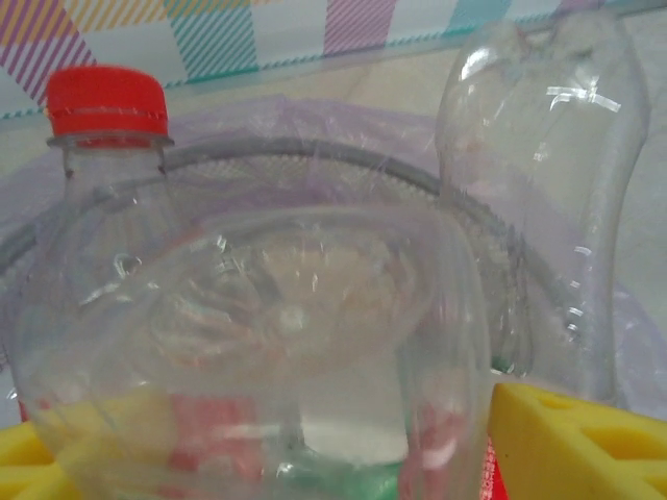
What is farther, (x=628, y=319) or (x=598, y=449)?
(x=628, y=319)

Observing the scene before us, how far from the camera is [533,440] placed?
0.075 metres

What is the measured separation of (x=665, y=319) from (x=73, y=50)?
0.710 m

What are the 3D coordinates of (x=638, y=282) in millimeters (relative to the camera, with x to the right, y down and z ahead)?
(360, 36, 469)

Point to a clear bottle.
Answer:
(261, 344)

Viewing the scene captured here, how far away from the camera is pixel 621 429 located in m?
0.069

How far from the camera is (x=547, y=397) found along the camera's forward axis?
0.081 metres

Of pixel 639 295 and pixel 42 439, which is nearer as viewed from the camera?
pixel 42 439

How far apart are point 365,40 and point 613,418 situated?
1.816 feet

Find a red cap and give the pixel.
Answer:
(106, 104)

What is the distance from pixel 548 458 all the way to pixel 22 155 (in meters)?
0.553

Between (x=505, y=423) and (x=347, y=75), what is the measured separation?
1.643 feet

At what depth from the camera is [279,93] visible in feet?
1.639

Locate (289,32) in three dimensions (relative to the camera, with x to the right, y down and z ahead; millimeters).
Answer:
(-46, -261, 486)

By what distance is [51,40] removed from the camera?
406 millimetres

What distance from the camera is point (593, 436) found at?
0.069m

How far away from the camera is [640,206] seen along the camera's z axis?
497mm

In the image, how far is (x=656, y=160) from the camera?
518mm
